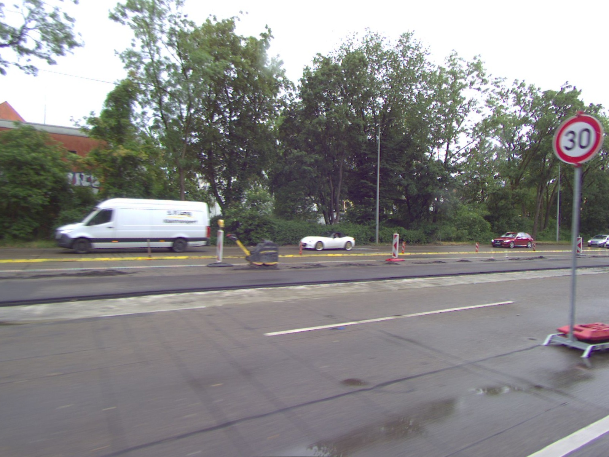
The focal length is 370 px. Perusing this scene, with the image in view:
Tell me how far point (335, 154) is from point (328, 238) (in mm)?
9220

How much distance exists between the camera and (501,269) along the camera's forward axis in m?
14.6

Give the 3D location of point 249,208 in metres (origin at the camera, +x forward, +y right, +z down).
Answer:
(24.85, -3.61, -1.29)

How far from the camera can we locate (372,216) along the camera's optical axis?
33.2 meters

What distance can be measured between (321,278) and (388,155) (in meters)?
23.2

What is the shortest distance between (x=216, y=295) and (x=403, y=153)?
26.6 m

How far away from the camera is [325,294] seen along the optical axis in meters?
8.09

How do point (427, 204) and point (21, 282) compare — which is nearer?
point (21, 282)

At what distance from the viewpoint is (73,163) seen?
21179 mm

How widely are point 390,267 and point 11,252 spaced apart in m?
15.7

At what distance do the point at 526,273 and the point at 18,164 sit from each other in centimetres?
2328

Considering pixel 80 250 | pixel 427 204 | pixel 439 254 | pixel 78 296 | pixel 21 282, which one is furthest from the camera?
pixel 427 204

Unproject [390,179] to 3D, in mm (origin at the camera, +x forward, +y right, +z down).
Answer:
(32855, 7541, -4070)

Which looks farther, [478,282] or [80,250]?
[80,250]

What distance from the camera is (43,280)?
8757 millimetres

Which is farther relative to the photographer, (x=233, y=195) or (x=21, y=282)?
(x=233, y=195)

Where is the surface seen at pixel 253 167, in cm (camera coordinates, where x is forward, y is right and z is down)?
(2678, -366, -419)

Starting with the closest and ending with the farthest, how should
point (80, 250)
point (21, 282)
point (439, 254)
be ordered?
1. point (21, 282)
2. point (80, 250)
3. point (439, 254)

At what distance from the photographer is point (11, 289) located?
25.1 feet

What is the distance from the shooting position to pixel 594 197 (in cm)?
5078

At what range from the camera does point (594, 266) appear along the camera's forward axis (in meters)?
16.6

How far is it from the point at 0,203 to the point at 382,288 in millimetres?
20545

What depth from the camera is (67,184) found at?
21.8m
